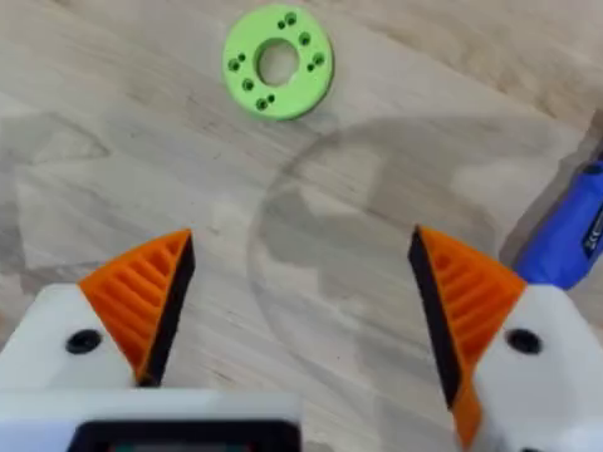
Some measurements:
In this photo, of point <118, 173> and point <449, 265>, the one closer to the camera is point <449, 265>.
From the lens, point <431, 166> is about 39.2 centimeters away.
The depth of point <239, 290> is 42.5 centimeters.
From where the picture was taken, point <14, 21> is about 39.8 centimeters away.
The camera depth at point <38, 116> is 41.1 centimeters.
